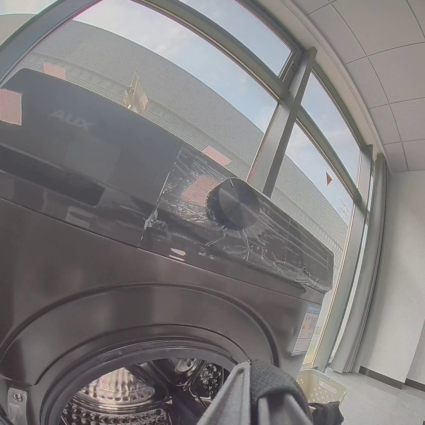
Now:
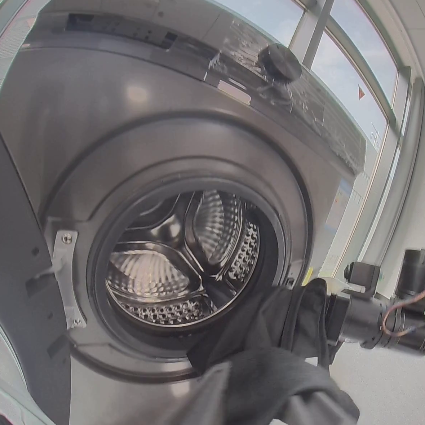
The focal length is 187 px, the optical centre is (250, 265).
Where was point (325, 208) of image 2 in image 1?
[291, 339]
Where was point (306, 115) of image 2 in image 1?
[265, 259]
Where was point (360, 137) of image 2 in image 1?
[328, 254]
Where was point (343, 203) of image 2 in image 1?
[311, 325]
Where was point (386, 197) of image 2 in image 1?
[359, 274]
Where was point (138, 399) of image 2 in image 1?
out of view
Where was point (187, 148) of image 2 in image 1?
[128, 320]
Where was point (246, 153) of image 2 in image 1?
[196, 313]
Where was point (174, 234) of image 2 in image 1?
hidden
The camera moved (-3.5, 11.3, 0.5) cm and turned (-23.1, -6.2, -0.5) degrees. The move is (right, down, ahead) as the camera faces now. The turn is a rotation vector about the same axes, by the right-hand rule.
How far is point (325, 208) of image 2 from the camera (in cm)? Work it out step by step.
Same point in image 1: (291, 339)
Lens distortion: too large to triangulate
Estimated depth ≈ 35.0 cm
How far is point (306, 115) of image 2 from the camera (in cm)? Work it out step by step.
Same point in image 1: (265, 259)
Lens distortion: too large to triangulate
Estimated depth ≈ 21.9 cm
